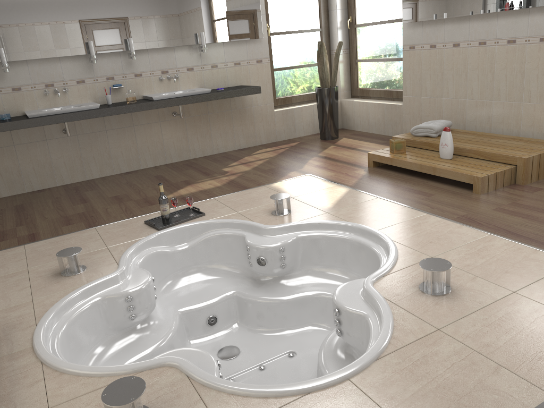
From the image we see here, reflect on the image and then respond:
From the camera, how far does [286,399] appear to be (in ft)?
5.55

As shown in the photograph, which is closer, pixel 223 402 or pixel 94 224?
pixel 223 402

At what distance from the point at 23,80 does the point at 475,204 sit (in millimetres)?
4302

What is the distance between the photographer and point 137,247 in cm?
318

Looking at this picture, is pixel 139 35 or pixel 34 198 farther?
pixel 139 35

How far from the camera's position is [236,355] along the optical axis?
300 centimetres

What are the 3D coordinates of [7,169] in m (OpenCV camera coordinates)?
(-2.68, -0.35, 4.78)

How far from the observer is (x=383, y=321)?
2.06 m

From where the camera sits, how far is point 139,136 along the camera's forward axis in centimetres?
535

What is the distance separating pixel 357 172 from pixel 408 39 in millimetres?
1894

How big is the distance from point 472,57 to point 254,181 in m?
2.46

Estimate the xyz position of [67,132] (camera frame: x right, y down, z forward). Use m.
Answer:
(-2.06, -0.72, 4.74)

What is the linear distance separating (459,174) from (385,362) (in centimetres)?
226

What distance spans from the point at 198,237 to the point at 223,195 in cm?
72

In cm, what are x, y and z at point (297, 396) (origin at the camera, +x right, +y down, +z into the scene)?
(9, 69, 170)

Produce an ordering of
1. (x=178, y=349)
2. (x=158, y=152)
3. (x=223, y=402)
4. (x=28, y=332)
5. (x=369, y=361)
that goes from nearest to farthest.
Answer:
1. (x=223, y=402)
2. (x=369, y=361)
3. (x=178, y=349)
4. (x=28, y=332)
5. (x=158, y=152)

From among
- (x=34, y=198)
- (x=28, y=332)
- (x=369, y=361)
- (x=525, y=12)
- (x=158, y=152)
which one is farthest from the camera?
(x=158, y=152)

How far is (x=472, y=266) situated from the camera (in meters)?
2.50

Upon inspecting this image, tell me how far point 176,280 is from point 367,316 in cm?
166

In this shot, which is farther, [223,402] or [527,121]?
[527,121]

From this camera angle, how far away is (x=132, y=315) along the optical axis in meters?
2.74

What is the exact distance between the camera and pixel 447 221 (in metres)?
3.11

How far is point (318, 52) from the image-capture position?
565 cm
